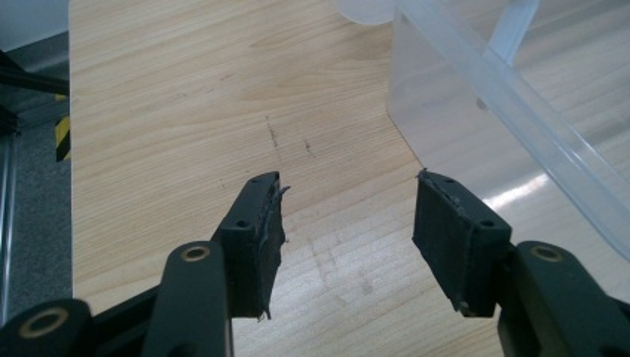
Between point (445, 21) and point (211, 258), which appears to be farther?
point (445, 21)

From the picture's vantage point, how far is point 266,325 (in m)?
0.18

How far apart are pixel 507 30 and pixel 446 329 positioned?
141 mm

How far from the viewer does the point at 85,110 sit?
0.875 feet

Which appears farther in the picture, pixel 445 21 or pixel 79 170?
pixel 79 170

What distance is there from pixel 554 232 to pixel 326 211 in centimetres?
13.1

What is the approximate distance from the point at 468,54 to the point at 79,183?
261 mm

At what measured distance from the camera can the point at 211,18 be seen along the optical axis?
30.4cm

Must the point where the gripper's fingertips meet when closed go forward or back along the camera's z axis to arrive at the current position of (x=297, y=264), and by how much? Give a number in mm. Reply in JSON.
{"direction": "forward", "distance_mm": 77}

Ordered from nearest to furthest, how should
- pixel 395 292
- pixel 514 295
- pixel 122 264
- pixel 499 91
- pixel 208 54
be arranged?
pixel 514 295
pixel 499 91
pixel 395 292
pixel 122 264
pixel 208 54

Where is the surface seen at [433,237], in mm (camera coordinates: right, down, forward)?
(33, 17, 92)

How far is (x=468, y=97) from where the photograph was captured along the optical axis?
140mm

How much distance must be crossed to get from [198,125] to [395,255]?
171mm

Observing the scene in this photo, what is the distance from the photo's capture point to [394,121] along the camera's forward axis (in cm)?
22.6

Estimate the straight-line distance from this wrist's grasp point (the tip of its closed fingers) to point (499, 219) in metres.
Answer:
0.05

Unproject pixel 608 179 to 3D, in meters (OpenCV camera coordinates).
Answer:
(0.081, 0.000, 0.089)

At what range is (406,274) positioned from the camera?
0.18 m

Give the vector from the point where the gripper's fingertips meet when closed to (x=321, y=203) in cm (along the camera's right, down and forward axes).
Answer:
(-0.6, 0.9, 9.3)

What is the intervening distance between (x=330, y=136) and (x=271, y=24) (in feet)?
0.44

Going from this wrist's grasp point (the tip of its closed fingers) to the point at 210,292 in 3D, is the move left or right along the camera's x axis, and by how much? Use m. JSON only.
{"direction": "left", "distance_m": 0.029}

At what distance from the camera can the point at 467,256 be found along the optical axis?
7.4cm

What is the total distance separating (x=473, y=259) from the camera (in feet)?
0.24

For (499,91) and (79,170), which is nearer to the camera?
(499,91)

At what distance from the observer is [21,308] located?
0.82 meters

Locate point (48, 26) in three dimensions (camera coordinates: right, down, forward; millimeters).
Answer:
(-964, -547, 1156)

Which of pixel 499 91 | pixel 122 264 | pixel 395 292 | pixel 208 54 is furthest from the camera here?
pixel 208 54

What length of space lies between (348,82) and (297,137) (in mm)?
62
